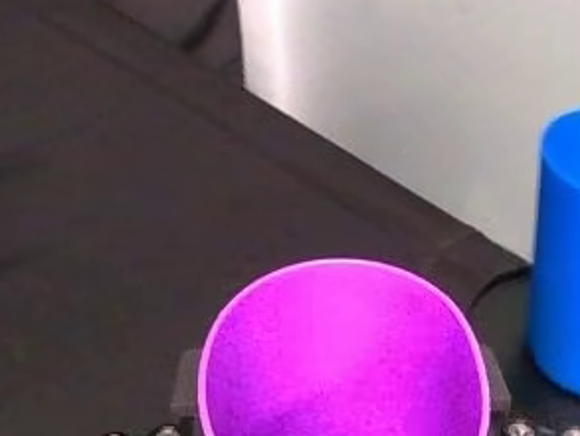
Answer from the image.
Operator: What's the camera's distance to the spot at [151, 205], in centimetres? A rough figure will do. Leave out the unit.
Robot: 50
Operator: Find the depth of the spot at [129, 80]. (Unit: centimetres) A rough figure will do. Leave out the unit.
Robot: 63
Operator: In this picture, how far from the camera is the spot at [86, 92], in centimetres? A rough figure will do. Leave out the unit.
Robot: 61
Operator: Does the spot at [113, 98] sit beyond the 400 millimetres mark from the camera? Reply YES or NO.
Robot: YES
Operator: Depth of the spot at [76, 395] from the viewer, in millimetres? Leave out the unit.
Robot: 384
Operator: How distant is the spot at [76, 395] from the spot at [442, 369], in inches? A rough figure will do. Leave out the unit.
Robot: 10
